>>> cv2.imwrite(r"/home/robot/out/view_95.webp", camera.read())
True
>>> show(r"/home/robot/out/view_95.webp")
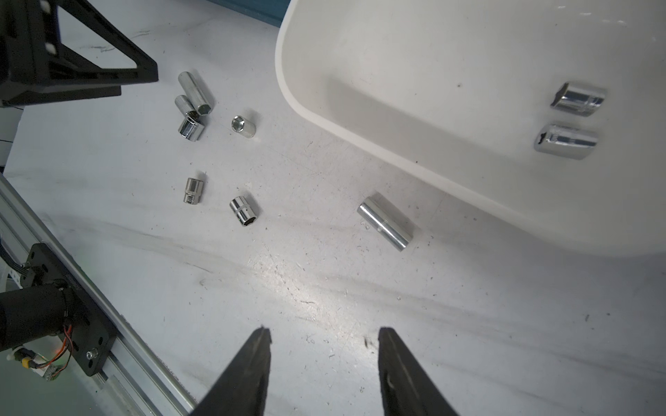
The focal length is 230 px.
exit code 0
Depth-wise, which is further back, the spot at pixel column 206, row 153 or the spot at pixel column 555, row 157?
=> spot at pixel column 206, row 153
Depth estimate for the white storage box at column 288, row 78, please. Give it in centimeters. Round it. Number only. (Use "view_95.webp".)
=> 17
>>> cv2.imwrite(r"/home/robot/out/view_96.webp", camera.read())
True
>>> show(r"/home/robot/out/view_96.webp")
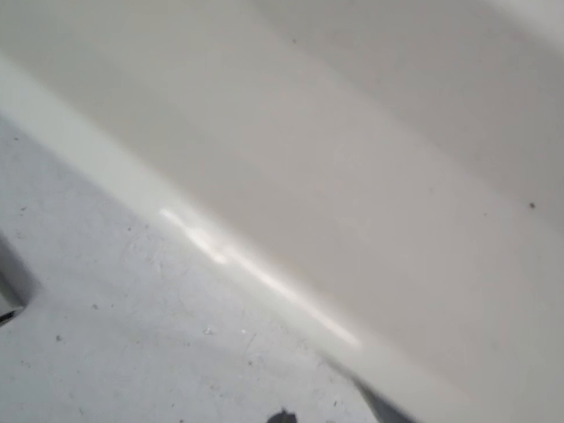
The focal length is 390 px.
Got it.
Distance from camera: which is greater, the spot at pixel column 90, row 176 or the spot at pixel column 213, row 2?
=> spot at pixel column 90, row 176
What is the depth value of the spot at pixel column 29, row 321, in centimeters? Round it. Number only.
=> 15
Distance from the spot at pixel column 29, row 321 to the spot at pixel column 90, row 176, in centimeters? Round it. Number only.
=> 6
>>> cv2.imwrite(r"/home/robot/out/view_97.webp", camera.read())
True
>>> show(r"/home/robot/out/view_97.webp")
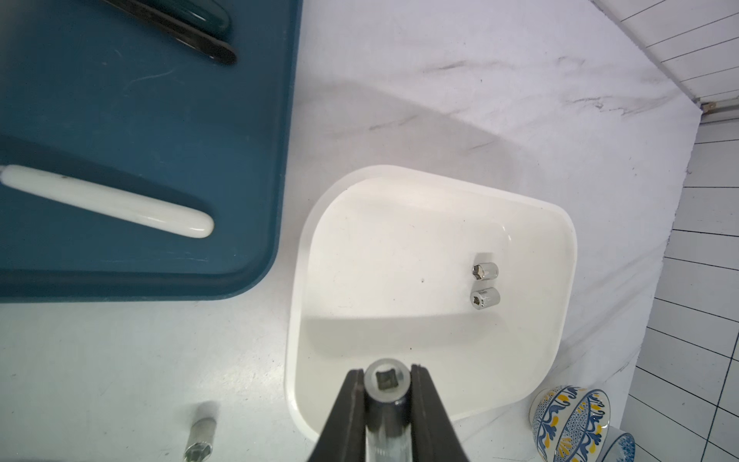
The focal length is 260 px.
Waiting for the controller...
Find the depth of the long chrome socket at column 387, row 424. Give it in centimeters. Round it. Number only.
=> 8
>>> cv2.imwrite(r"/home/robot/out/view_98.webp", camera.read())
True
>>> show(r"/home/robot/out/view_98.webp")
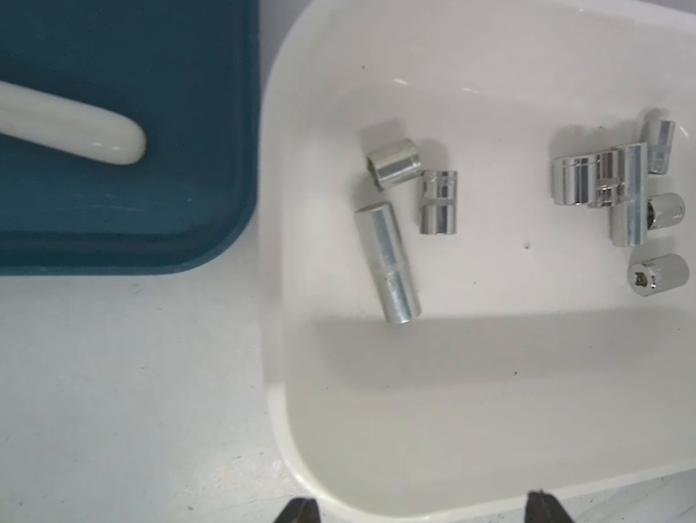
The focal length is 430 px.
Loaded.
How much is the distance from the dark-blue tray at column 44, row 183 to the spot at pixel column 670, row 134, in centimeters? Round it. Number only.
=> 27
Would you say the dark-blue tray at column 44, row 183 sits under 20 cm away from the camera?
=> yes
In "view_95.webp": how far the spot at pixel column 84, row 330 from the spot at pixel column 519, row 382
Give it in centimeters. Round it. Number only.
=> 47
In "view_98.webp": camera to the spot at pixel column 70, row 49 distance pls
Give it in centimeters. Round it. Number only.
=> 16
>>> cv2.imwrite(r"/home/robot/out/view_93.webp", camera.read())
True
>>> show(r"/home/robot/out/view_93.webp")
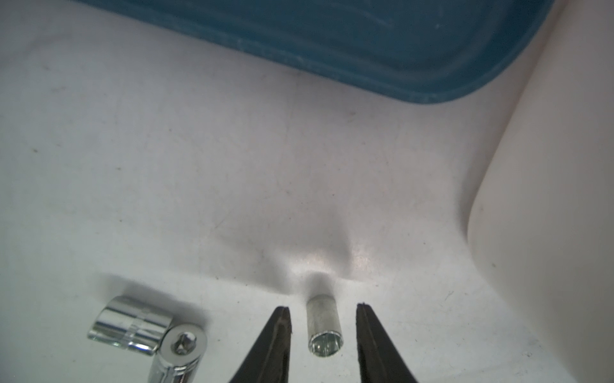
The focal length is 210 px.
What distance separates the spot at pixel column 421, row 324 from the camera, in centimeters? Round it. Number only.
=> 12
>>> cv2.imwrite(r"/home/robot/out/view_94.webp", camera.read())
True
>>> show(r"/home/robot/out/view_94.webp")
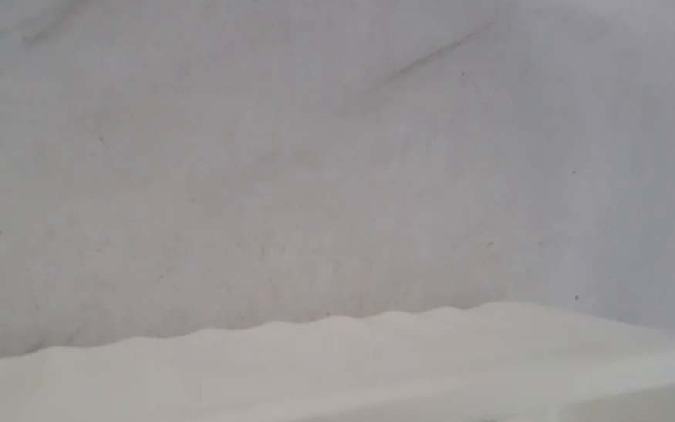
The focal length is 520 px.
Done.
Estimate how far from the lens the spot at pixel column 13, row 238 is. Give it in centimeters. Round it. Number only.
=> 9
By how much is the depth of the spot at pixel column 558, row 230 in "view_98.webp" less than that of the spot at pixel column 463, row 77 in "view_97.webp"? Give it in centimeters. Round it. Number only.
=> 3
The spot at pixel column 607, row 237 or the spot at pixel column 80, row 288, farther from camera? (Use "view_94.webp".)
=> spot at pixel column 607, row 237
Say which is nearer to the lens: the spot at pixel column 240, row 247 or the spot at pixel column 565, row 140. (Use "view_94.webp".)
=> spot at pixel column 240, row 247
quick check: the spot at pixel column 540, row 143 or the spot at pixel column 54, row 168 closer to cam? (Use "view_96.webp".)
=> spot at pixel column 540, row 143
